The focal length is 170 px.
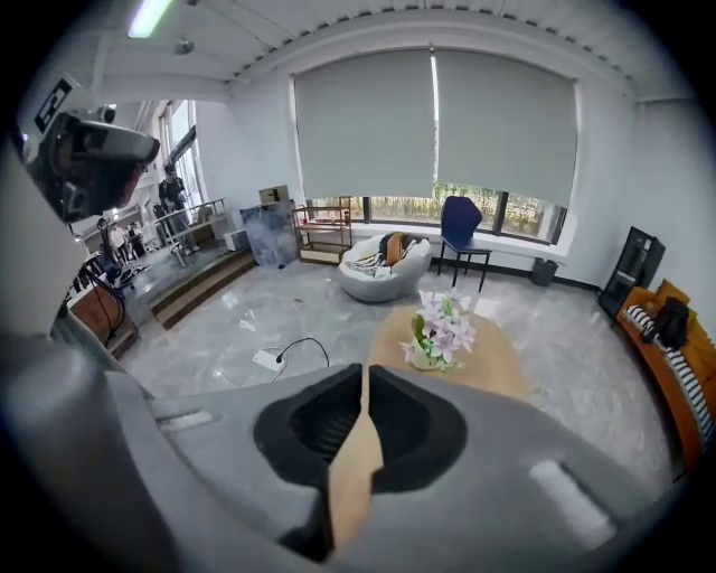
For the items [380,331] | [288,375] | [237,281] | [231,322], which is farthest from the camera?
[237,281]

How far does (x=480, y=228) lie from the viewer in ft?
6.13

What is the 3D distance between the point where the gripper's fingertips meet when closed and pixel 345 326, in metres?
1.19

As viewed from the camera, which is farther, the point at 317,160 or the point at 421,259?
the point at 317,160

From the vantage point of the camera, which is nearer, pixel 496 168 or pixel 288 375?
pixel 288 375

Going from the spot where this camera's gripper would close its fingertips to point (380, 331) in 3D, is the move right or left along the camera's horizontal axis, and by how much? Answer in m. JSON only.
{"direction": "right", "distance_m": 0.075}

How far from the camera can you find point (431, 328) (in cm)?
40.5

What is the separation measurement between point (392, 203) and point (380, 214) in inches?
8.81

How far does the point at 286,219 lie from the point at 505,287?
109.80 inches

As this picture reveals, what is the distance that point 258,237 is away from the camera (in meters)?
1.99

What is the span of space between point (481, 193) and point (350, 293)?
6.434 ft

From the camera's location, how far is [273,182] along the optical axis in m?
2.12

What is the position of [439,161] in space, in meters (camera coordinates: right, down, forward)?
(0.860, -1.341, 1.562)

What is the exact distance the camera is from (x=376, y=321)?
4.190 ft

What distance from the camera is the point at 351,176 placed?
1.96 metres

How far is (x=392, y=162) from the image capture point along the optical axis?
5.666 ft

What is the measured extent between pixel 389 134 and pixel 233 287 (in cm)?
259.5

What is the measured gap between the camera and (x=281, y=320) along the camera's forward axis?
131.8cm

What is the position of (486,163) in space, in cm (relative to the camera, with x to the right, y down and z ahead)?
(136.3, -129.4, 138.3)

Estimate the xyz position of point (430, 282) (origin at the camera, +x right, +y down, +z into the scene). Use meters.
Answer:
(0.717, 0.012, 1.708)

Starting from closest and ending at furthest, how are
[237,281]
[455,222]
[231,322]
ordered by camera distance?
1. [231,322]
2. [455,222]
3. [237,281]

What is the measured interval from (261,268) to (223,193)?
1.96 meters

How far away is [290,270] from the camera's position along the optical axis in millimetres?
2091

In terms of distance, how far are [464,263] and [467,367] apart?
1797 millimetres

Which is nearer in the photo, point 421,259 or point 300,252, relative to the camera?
point 421,259

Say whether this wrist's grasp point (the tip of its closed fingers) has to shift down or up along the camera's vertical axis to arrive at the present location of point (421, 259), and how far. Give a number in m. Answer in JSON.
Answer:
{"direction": "up", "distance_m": 0.242}

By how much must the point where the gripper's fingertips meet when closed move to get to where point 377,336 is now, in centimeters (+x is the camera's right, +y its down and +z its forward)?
(6.2, 14.3, 47.9)
